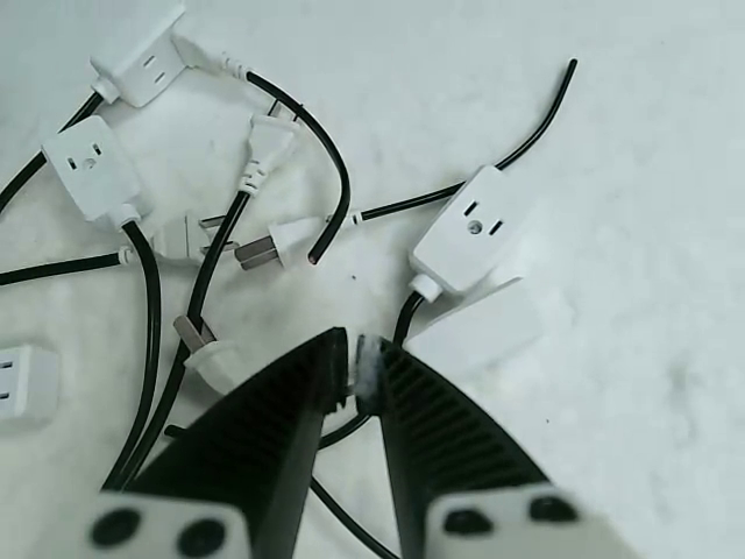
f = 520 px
gripper opening for the plug near (86, 156) (m)	0.028
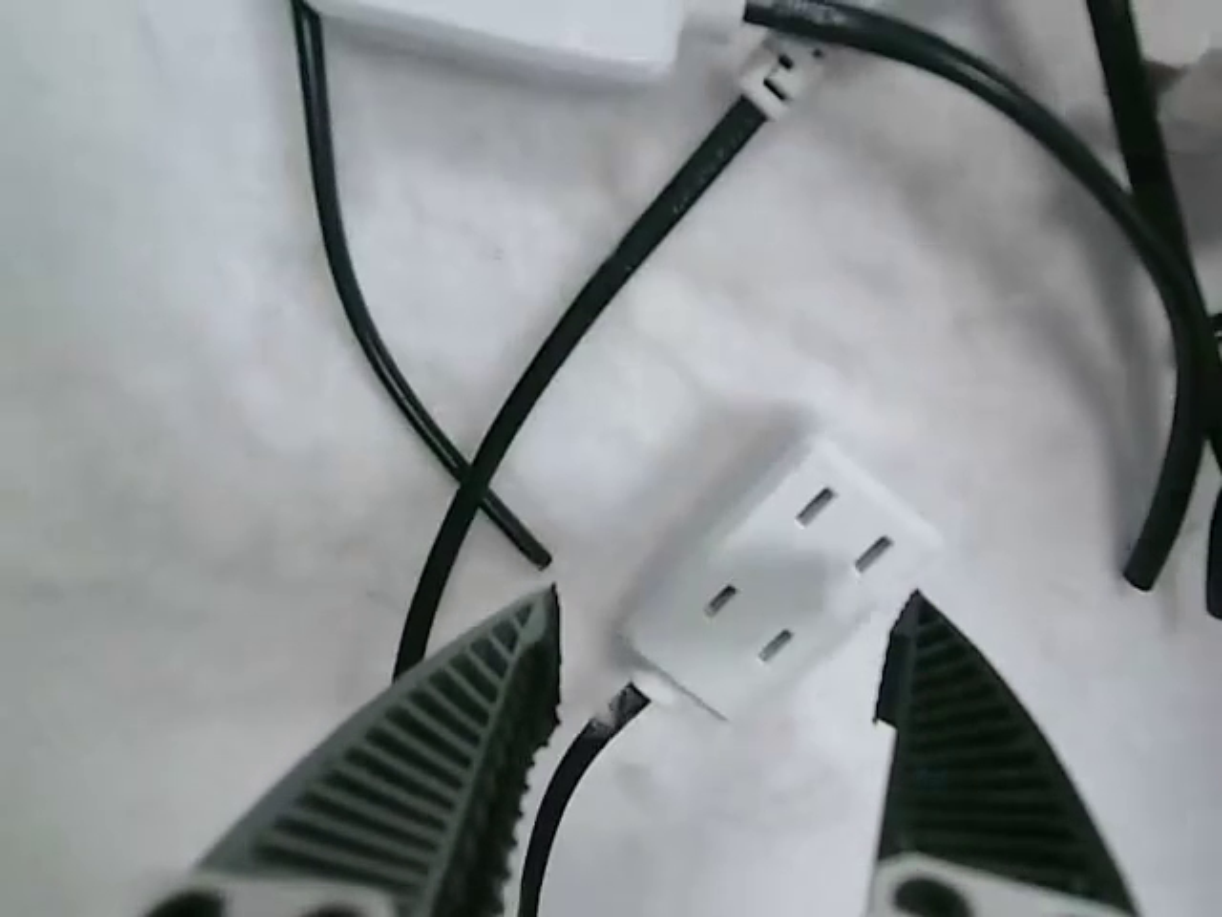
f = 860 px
gripper opening for the white plug near (804, 543) (m)	0.034
